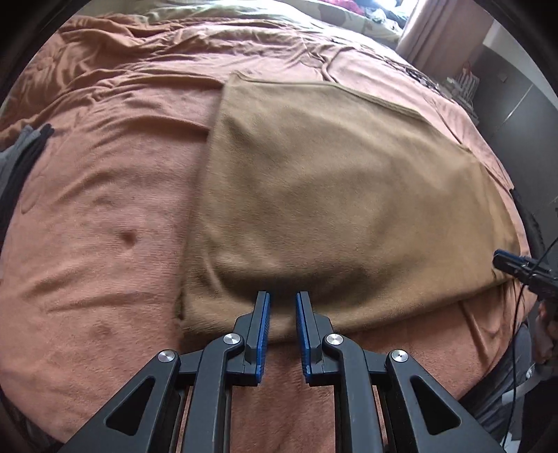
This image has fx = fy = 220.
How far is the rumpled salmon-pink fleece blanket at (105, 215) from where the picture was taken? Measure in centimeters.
About 12.7 centimeters from the camera.

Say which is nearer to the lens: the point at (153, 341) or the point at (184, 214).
Should be the point at (153, 341).

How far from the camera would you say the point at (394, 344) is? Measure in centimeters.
Roughly 12.7 centimeters.

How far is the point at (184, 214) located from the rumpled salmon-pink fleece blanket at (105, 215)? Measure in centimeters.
The distance is about 7.1 centimeters.

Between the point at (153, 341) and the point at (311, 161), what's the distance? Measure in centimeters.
approx 17.5 centimeters

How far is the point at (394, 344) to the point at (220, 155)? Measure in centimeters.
Roughly 19.3 centimeters in a straight line.

